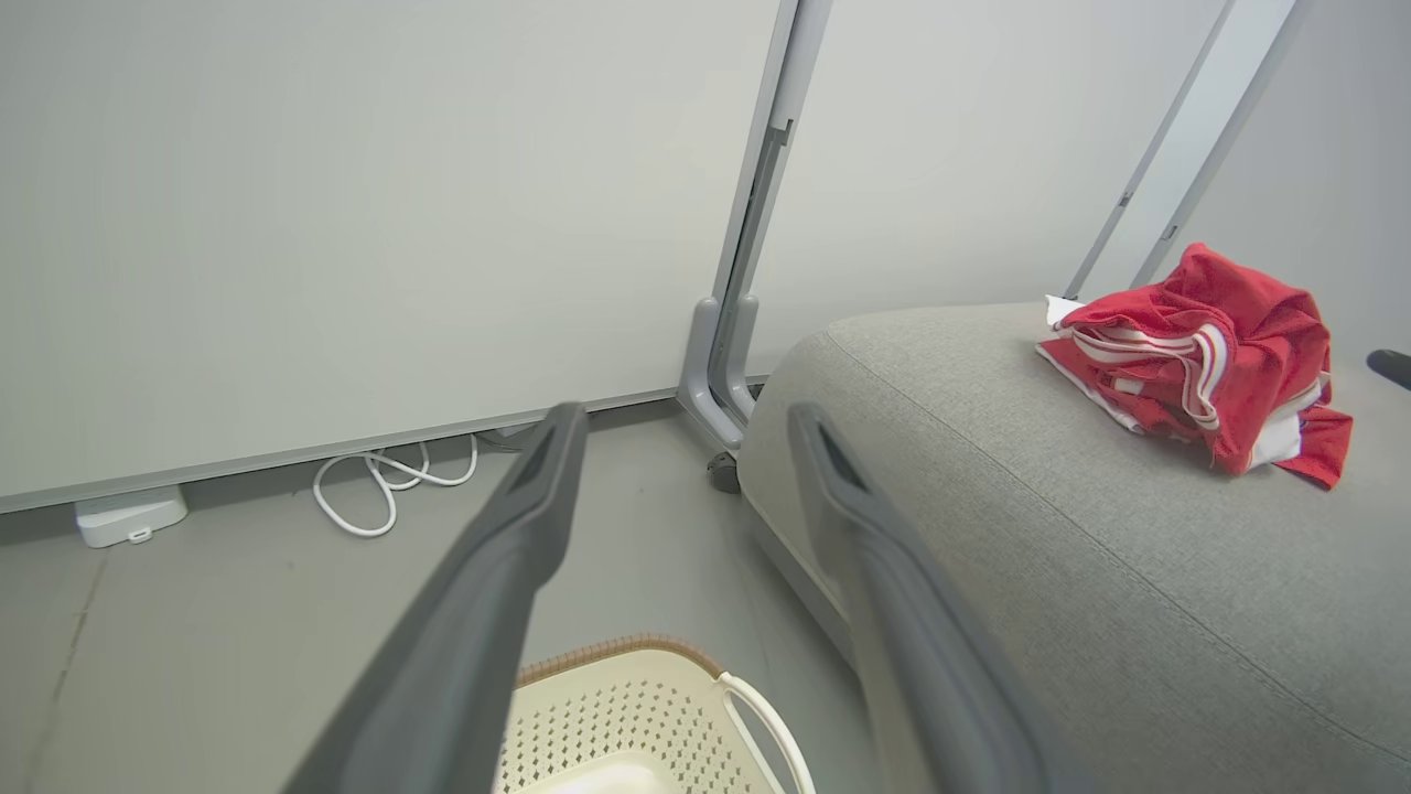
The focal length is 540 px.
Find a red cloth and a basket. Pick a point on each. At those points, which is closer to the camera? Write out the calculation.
Red cloth: pixel (1197, 349), depth ≈ 37.2 cm
Basket: pixel (624, 723), depth ≈ 45.2 cm
Depths: 37.2 < 45.2
Closer to the camera: red cloth
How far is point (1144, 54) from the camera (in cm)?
98.1
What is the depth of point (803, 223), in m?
0.824
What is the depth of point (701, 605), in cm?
63.6
